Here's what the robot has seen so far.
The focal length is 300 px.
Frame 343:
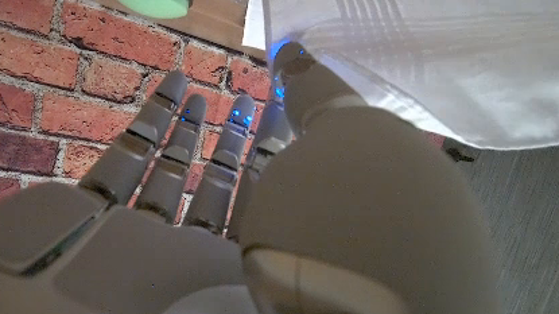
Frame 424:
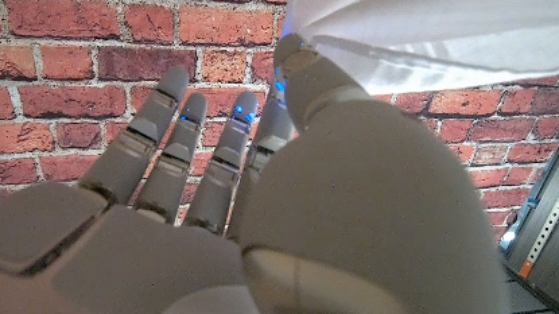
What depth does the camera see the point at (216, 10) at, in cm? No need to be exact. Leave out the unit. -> 53
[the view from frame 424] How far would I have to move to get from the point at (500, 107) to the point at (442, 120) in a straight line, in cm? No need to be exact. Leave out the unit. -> 15
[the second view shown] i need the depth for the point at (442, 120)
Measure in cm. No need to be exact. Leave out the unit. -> 81
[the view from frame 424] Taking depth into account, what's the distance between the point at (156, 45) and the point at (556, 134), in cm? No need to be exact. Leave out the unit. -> 105
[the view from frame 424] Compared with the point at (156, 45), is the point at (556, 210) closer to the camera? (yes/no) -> No
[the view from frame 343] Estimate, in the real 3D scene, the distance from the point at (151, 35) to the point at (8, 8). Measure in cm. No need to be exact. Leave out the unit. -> 21
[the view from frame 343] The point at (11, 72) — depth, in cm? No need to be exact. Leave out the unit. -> 39
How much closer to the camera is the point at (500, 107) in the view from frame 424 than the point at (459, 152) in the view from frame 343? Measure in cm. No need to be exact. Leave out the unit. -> 105
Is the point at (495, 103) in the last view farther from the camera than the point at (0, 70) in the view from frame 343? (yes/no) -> Yes
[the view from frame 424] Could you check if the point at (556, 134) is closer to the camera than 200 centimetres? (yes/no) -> Yes
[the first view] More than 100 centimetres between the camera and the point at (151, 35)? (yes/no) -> No
